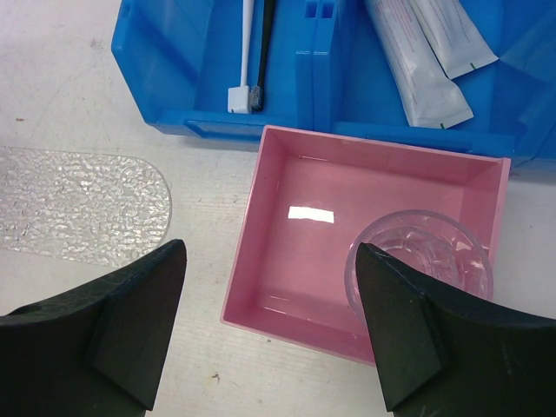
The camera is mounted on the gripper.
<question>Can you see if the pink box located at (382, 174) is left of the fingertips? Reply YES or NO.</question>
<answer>NO.</answer>
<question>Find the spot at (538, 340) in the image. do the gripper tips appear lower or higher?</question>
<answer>Higher.</answer>
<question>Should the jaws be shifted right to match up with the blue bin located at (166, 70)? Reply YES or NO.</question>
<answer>NO.</answer>
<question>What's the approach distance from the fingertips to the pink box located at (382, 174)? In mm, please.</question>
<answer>133 millimetres.</answer>
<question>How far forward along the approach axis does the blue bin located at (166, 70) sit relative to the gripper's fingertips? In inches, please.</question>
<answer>8.0 inches.</answer>
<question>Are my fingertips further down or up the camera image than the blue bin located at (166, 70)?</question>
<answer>Down.</answer>
